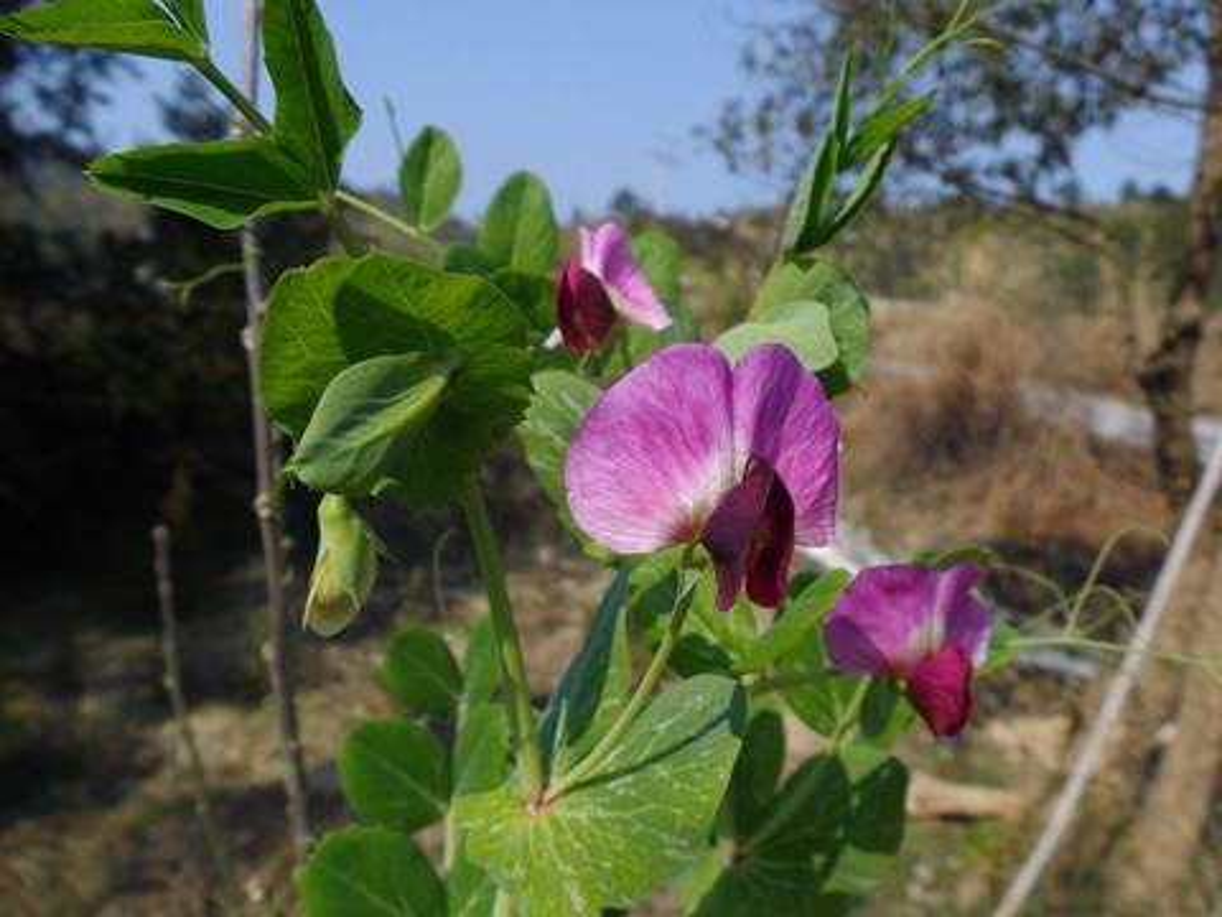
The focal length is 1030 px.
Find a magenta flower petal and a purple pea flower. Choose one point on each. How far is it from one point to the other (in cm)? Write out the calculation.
Magenta flower petal: pixel (655, 452), depth ≈ 11.9 cm
Purple pea flower: pixel (711, 464), depth ≈ 12.0 cm
Offset in the image plane ≈ 0.7 cm
Depth offset = 12.0 − 11.9 = 0.1 cm
Straight-line distance = √(offset in the image plane² + depth offset²) = √(0.7² + 0.1²) = 0.7 cm
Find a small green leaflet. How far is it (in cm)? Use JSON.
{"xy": [207, 179], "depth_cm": 12.4}
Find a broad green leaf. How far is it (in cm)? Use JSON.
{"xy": [441, 324], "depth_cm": 11.6}
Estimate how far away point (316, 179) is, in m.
0.124
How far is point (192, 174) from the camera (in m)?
0.122
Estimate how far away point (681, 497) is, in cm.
12.1
